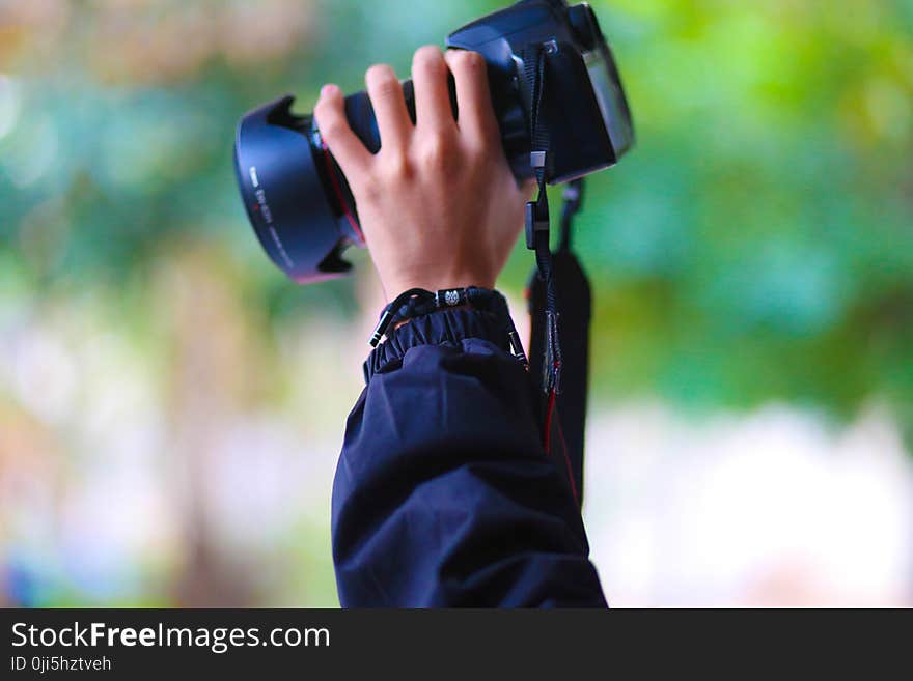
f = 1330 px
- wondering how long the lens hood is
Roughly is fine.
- I'd guess 110 mm.
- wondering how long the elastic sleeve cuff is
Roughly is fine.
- I'd guess 72 mm.
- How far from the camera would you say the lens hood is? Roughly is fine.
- 794 mm or so.
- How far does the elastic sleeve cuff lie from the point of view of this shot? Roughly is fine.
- About 659 mm.
